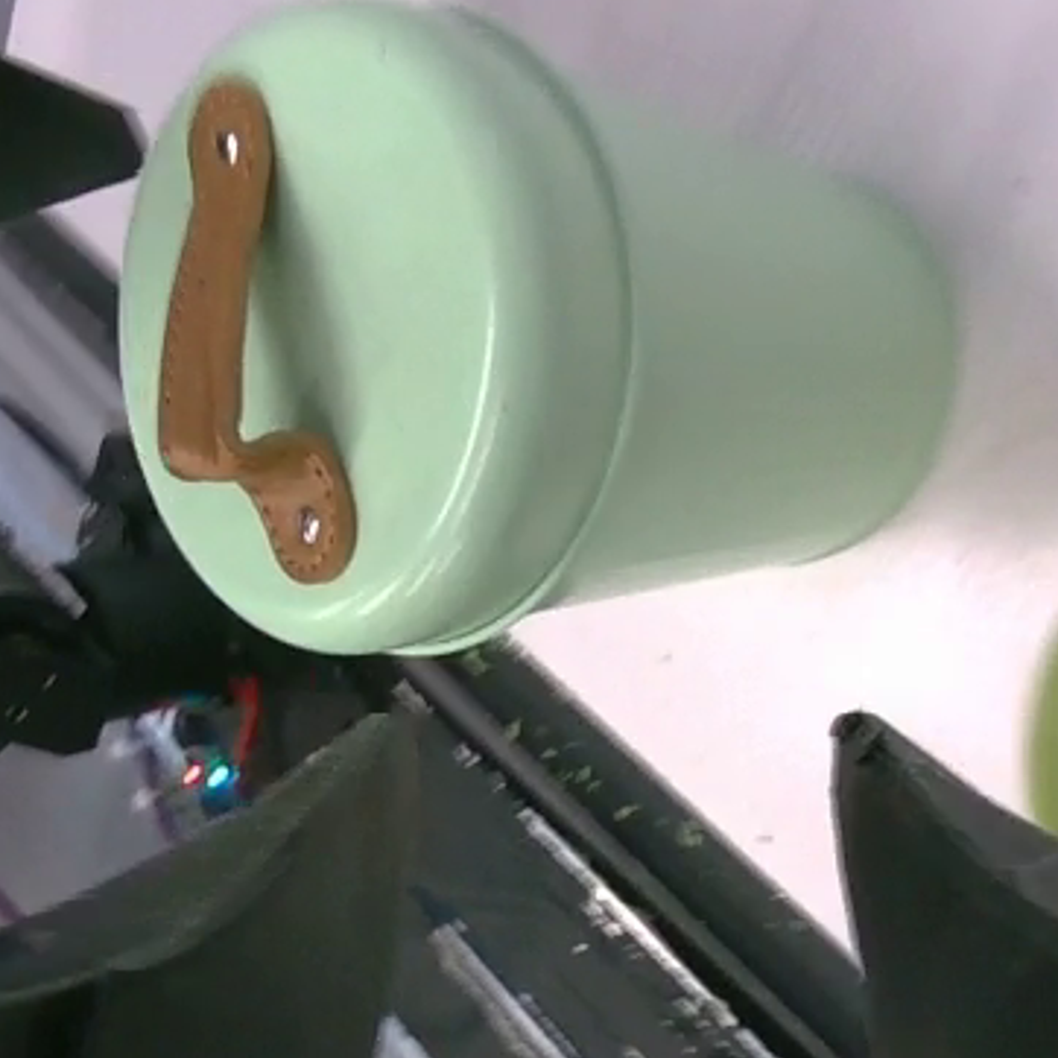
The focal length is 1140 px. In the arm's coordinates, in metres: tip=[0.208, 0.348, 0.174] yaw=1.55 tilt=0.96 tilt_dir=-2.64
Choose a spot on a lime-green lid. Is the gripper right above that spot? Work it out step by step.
Lime-green lid: at (439, 325)
Spot straight below the gripper: (1004, 618)
Gap right in the picture ≈ -0.030 m
Gap up in the picture ≈ 0.054 m
Picture right, in the arm's axes = (cos(yaw), sin(yaw)) = (cos(1.55), sin(1.55)) = (0.021, 1.000)
Picture up, in the arm's axes = (-sin(yaw), cos(yaw)) = (-1.000, 0.021)
Move = gap right × picture right + gap up × picture up = -0.030 × (0.021, 1.000) + 0.054 × (-1.000, 0.021) = (-0.055, -0.029) m
New position = tip + move = (0.208, 0.348) + (-0.055, -0.029) = (0.153, 0.319) m
Length of the move = √((-0.055)² + (-0.029)²) = 0.062 m
Lined up (within 0.02 m)? 0.062 ≥ 0.02, so no
